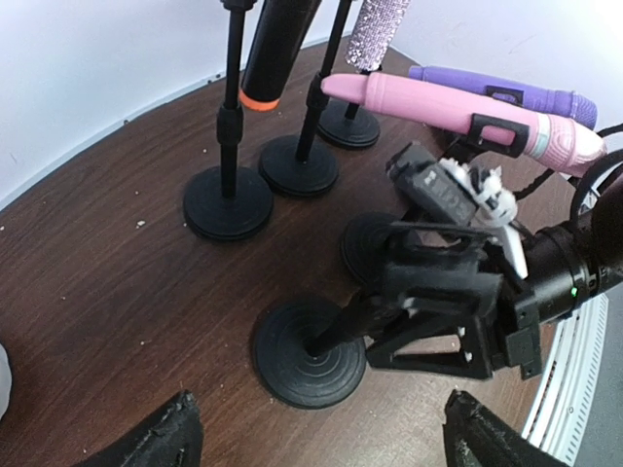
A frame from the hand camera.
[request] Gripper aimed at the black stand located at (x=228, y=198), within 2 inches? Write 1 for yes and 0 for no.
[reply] 0
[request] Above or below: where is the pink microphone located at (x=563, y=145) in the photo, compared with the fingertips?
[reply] above
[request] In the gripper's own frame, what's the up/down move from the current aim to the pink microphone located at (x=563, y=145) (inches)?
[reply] up by 2.9
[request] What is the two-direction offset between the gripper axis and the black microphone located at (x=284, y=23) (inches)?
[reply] left by 1.0, up by 5.5
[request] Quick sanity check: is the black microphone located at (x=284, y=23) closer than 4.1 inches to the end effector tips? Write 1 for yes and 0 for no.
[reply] 0
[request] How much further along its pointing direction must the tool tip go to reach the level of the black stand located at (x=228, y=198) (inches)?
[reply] 11.5
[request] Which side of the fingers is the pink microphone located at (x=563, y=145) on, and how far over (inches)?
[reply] right by 6.9
